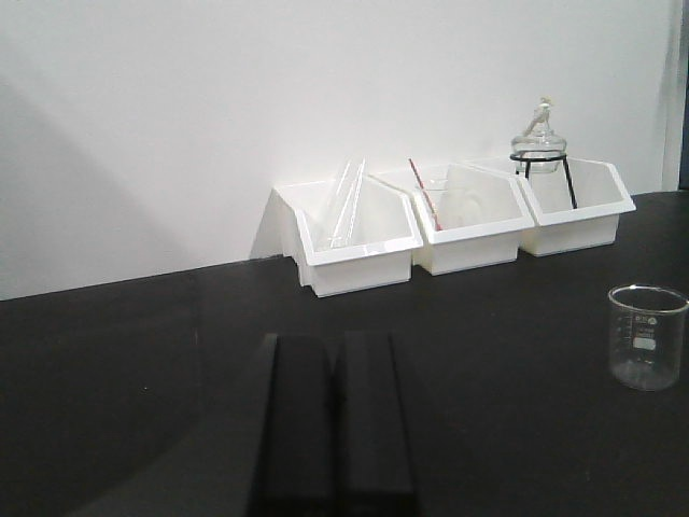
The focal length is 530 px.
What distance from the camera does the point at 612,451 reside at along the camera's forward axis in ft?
1.221

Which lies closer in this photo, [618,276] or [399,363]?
[399,363]

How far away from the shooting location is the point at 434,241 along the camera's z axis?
67.6cm

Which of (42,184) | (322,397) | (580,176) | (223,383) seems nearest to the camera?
(322,397)

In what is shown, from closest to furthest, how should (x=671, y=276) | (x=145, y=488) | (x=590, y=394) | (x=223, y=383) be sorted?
1. (x=145, y=488)
2. (x=590, y=394)
3. (x=223, y=383)
4. (x=671, y=276)

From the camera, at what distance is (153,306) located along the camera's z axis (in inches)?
27.65

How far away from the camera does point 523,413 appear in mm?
423

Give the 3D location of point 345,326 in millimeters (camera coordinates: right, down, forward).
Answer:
(14, 104, 594)

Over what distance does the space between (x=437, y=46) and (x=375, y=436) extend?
33.70 inches

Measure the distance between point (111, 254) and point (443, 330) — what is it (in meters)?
0.511

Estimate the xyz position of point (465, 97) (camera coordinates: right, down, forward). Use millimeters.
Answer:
(222, -229, 890)

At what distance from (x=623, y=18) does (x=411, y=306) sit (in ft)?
2.267

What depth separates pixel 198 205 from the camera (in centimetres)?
81.5

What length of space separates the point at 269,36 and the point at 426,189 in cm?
35.0

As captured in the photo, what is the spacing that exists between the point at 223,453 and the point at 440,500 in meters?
0.030

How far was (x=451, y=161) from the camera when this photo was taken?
0.915 meters

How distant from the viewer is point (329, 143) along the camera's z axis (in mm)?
847

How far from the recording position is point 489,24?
2.849 ft

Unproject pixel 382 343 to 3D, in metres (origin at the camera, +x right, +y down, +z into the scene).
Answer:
(0.010, 0.022, 0.109)

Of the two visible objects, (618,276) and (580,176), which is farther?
(580,176)

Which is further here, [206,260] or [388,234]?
[206,260]

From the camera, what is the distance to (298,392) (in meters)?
0.094
